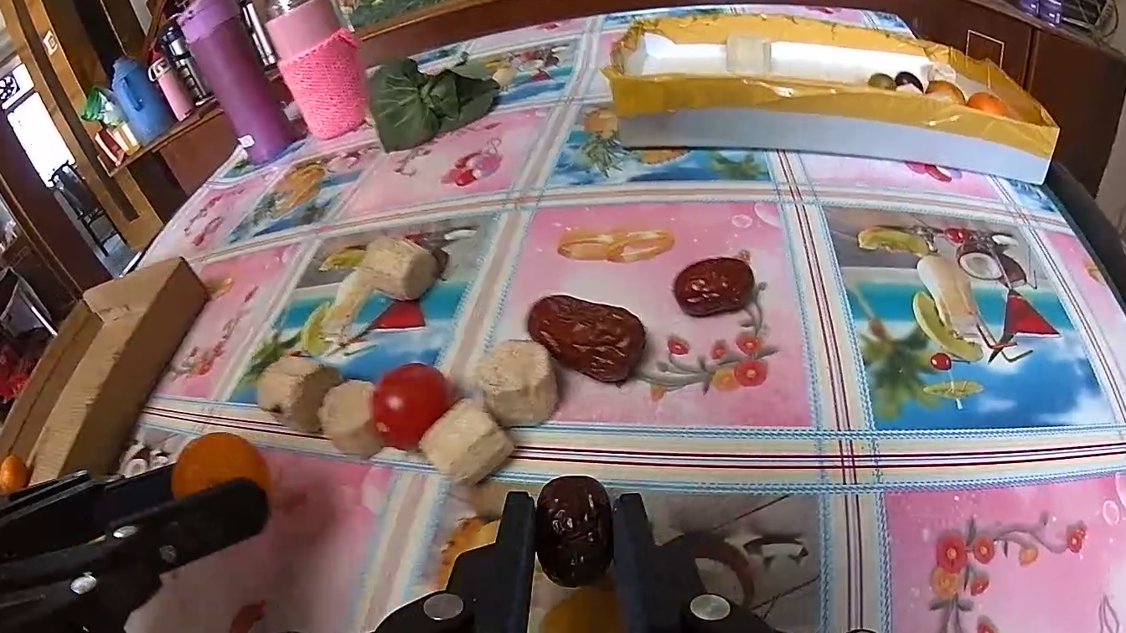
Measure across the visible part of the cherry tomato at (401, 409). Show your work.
Actual span ≈ 3.0 cm
Edges: (381, 434), (436, 368)
Span in pixels = sqrt((436 - 381)^2 + (434 - 368)^2) = 86 px
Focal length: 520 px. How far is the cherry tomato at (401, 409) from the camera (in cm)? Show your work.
Distance from the camera = focal length * actual span / span in pixels = 520 * 3.0 / 86 = 18.1 cm
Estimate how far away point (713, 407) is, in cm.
16.9
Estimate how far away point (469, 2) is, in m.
1.000
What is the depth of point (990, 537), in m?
0.114
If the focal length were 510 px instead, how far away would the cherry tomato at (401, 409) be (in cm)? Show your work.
Distance from the camera = focal length * actual span / span in pixels = 510 * 3.0 / 86 = 17.8 cm
